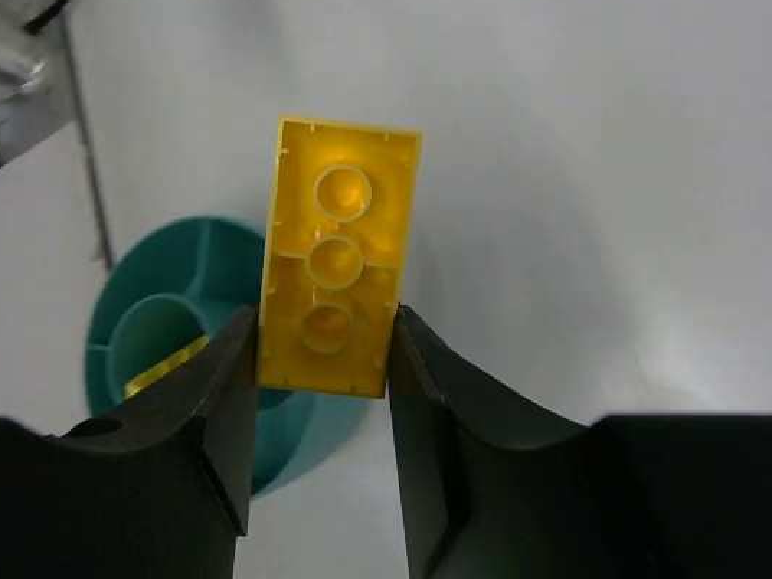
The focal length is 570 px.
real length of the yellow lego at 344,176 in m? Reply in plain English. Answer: Somewhere around 0.06 m.
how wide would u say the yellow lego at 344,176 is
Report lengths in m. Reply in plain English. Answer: It measures about 0.03 m.
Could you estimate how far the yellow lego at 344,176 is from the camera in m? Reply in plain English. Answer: It's about 0.13 m away.
